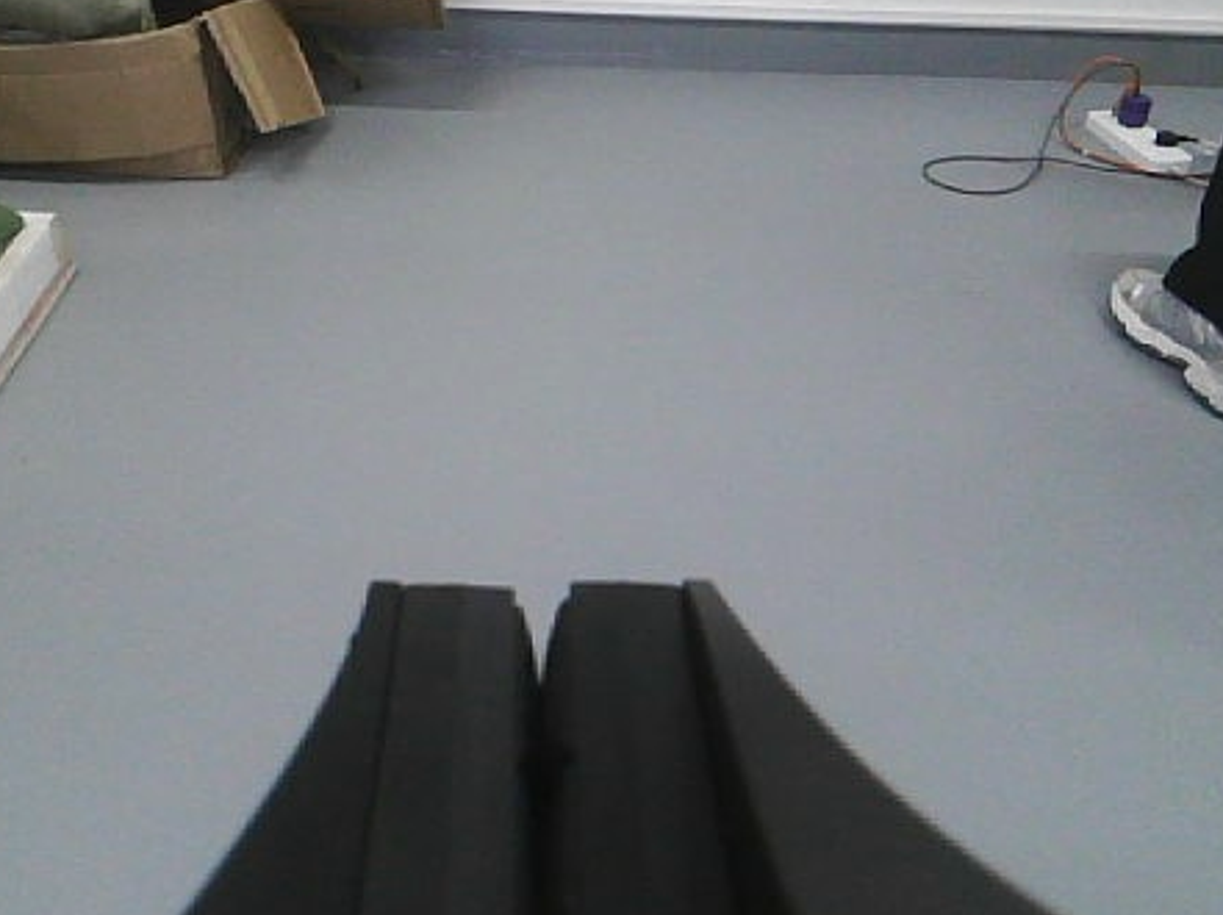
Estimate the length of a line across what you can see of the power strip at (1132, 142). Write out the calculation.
Physical size ≈ 19.3 cm
Edge pixels: (1086, 124), (1191, 165)
Size in the image = √((1191 − 1086)² + (165 − 124)²) = 113 px
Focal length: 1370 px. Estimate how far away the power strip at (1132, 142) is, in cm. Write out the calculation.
Distance = focal length × physical size / size in the image = 1370 × 19.3 / 113 = 234.0 cm
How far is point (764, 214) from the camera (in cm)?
220.5
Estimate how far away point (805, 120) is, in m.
2.53
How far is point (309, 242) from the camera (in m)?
2.09
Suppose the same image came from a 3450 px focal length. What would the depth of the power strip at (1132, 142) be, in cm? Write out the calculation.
Distance = focal length × physical size / size in the image = 3450 × 19.3 / 113 = 589.2 cm
